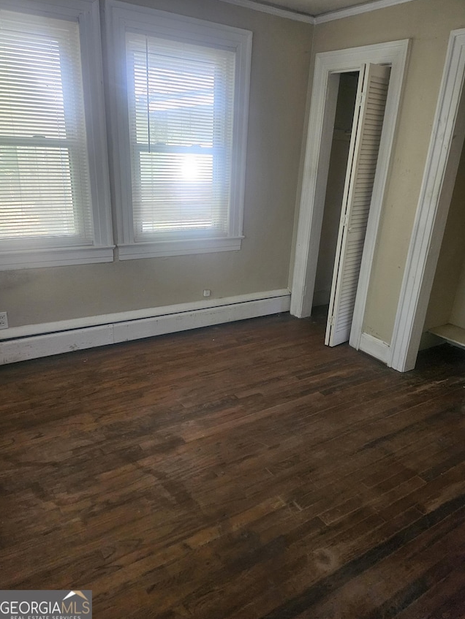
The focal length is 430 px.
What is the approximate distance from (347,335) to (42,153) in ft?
9.10

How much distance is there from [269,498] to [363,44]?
3256 mm

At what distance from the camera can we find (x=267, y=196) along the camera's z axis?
155 inches

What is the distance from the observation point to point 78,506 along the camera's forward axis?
78.0 inches

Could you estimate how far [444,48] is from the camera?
106 inches

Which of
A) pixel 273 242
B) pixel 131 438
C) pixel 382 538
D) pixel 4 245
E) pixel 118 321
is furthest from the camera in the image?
pixel 273 242

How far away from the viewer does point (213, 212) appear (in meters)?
3.74

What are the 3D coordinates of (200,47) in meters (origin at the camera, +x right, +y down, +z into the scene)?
(-0.24, -1.98, 3.23)

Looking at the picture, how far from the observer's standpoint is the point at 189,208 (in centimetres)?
360

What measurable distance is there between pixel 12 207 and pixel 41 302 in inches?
27.9

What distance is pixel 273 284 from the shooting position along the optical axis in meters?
4.29

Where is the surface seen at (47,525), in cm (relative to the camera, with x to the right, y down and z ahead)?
(-81, 95, 188)

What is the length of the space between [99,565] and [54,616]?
0.71 ft

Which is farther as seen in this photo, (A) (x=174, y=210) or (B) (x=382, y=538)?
(A) (x=174, y=210)

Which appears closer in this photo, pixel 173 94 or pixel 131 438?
pixel 131 438

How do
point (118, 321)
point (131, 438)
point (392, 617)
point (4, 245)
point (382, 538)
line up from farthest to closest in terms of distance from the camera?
point (118, 321), point (4, 245), point (131, 438), point (382, 538), point (392, 617)

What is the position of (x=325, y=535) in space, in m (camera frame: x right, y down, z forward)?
(0.41, 1.00, 1.90)

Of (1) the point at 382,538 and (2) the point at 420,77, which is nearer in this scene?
(1) the point at 382,538

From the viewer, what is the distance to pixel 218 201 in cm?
373

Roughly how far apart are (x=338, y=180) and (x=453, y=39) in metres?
1.81

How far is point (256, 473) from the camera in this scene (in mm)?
2240

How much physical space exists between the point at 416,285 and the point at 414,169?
816mm

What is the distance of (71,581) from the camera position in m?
1.65
